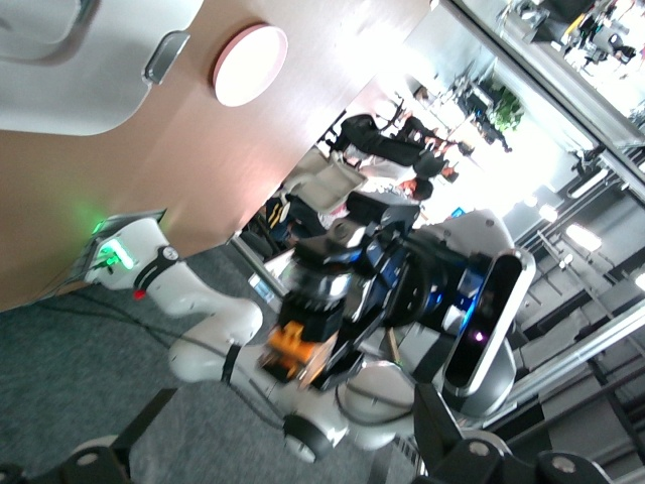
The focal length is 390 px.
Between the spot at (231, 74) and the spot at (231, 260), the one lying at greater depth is the spot at (231, 260).
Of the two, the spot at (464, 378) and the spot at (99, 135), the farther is the spot at (99, 135).
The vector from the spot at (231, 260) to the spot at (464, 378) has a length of 1.549 meters.
